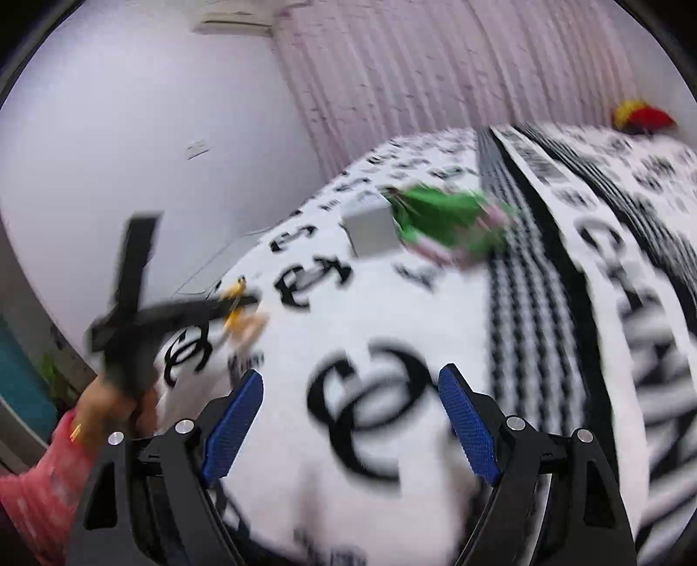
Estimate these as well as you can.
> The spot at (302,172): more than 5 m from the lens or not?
no
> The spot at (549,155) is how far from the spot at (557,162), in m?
0.09
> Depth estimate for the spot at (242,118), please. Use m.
1.46
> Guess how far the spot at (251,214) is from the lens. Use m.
1.67
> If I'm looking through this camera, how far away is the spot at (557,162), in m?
0.42
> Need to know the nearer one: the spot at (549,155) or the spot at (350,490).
spot at (350,490)
